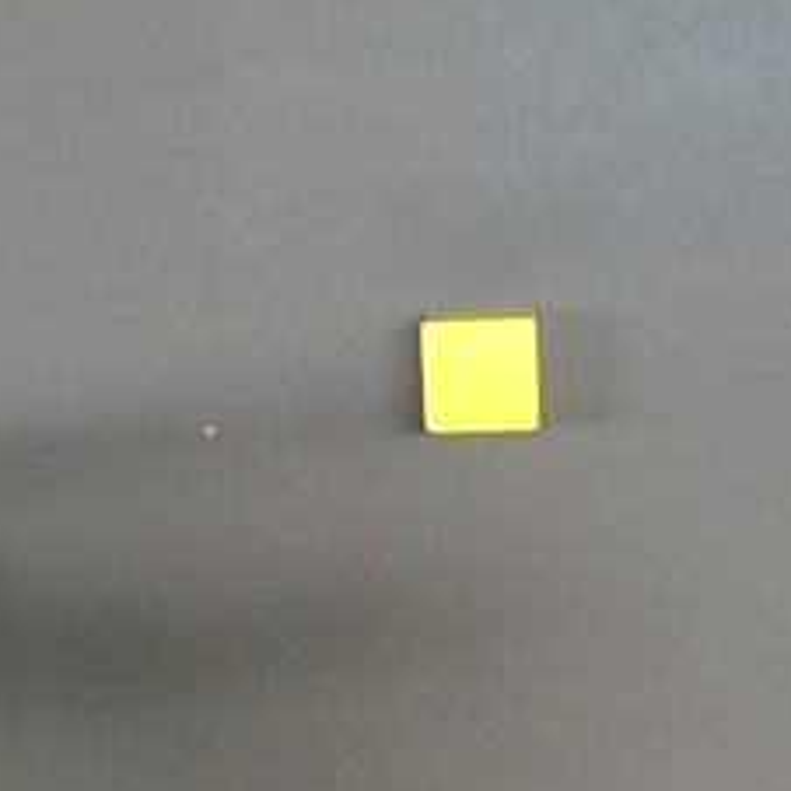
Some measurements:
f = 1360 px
need width of the yellow block
I need it in cm.

The yellow block: about 5.0 cm.

How far away from the viewer does the yellow block sit (cm)?

About 58.2 cm from the camera.

